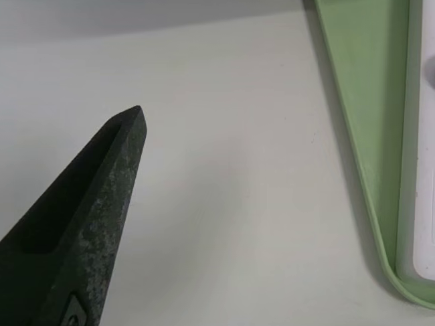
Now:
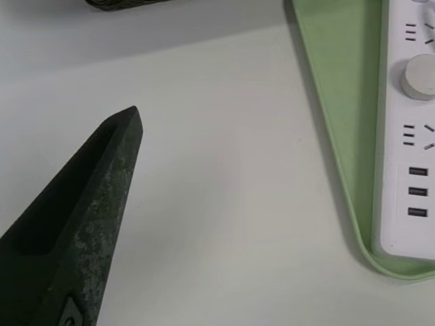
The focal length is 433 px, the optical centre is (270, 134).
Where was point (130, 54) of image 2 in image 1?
[123, 31]
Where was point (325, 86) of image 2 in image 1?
[346, 80]
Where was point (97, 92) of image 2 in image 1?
[81, 72]
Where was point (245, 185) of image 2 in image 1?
[249, 189]
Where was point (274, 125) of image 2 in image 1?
[286, 121]
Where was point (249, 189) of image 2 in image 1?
[255, 193]
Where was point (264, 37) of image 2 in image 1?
[279, 24]
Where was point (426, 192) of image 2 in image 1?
out of view
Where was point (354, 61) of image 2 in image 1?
[379, 55]
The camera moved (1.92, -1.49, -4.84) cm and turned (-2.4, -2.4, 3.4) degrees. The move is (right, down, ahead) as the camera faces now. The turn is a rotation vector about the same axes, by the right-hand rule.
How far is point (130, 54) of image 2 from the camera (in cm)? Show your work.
Match in image 1: (123, 31)
Lens distortion: small
Without the rotation = (123, 31) rotated by (2.4, 2.4, -3.4) degrees = (135, 22)
Disparity in y = 22 - 54 = -32 px
Pixels from centre = 22 - 134 = -112 px
Depth = (focal length * move down - pixels from centre * move ahead) / disparity = (433 * (-1.49) - (-112) * (-4.84)) / (-32) = (-645.17 - 542.08) / (-32) = -1187.25 / (-32) = 37.1 cm
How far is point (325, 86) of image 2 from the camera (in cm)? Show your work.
Match in image 1: (346, 80)
Lens distortion: small
Without the rotation = (346, 80) rotated by (2.4, 2.4, -3.4) degrees = (361, 56)
Disparity in x = 361 - 325 = 36 px
Pixels from centre = 361 - 270 = 91 px
Depth = (focal length * move right - pixels from centre * move ahead) / disparity = (433 * 1.92 - 91 * (-4.84)) / 36 = (831.36 - (-440.44)) / 36 = 1271.8 / 36 = 35.3 cm
